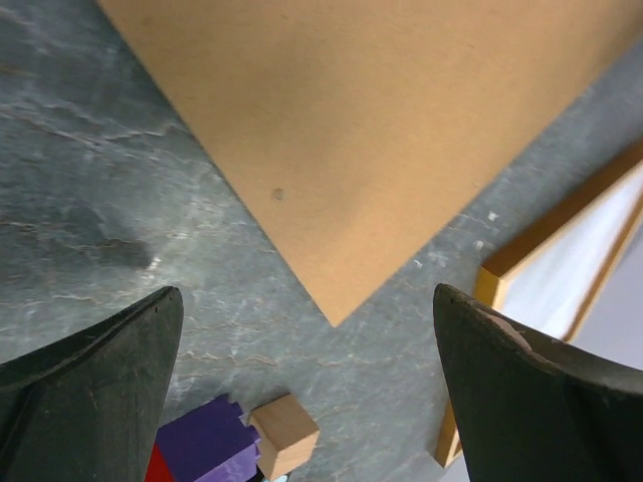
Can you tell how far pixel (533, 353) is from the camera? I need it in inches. 3.4 in.
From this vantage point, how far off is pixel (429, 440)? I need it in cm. The camera is 56.7 cm from pixel (429, 440).
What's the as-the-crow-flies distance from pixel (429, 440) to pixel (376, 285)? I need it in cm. approx 40.4 cm
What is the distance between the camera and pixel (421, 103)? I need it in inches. Looks like 7.7 in.
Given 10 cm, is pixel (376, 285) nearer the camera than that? no
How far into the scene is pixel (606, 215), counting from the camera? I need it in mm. The depth is 496 mm.
